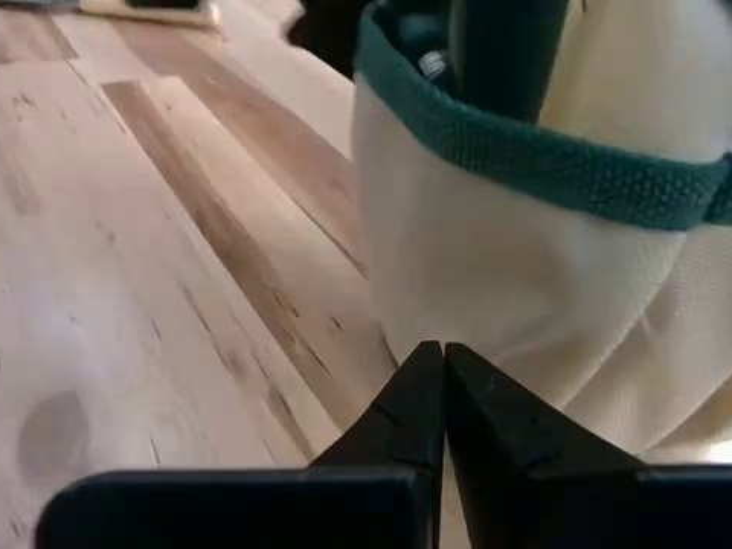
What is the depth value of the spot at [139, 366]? 0.159 metres
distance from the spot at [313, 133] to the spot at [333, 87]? 0.067 metres
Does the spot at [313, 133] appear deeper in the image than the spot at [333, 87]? No
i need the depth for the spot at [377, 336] 0.176 metres
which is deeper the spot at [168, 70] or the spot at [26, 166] The spot at [168, 70]
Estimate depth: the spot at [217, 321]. 0.175 metres
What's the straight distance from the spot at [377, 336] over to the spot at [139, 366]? 0.077 metres
